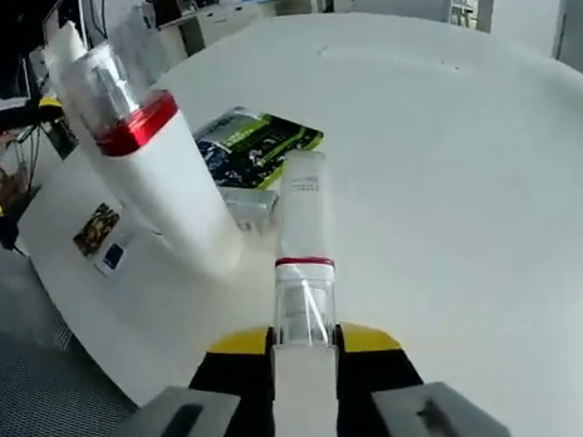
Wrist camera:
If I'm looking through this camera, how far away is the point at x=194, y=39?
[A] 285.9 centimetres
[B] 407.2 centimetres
A

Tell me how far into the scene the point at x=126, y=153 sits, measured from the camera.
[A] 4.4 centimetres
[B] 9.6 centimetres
B

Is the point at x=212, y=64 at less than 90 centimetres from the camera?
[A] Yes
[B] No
A

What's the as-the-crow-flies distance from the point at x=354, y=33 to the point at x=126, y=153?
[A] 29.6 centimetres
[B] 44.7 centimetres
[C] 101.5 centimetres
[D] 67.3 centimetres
D

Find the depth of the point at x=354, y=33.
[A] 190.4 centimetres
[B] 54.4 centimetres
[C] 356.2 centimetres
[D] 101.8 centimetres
B

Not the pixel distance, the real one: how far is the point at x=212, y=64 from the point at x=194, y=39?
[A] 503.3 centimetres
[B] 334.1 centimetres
B

